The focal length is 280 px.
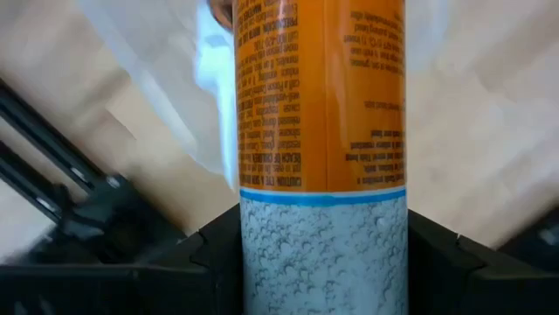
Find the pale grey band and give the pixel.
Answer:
(323,255)

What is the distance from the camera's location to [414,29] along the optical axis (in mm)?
337

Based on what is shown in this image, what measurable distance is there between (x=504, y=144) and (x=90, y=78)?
0.531 meters

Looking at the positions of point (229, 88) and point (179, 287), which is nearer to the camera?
point (179, 287)

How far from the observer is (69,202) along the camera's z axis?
328 mm

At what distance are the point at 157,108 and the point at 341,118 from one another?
1.044ft

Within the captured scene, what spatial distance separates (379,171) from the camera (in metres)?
0.067

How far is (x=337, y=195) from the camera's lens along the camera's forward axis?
0.064 meters

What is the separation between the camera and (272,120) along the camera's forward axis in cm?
6.8

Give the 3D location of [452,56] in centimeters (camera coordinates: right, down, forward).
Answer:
(21.2, -13.0, 34.8)

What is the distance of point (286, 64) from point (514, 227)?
49.9 cm

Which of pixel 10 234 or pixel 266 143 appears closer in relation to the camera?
pixel 266 143

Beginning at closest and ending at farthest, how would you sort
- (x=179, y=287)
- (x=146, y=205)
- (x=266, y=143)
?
(x=179, y=287)
(x=266, y=143)
(x=146, y=205)

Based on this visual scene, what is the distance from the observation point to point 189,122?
1.117 feet

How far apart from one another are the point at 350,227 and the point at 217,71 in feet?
1.002

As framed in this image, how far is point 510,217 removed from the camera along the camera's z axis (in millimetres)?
409

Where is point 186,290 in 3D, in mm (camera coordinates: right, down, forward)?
(-17, 23, 49)

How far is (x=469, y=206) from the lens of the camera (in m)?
0.400
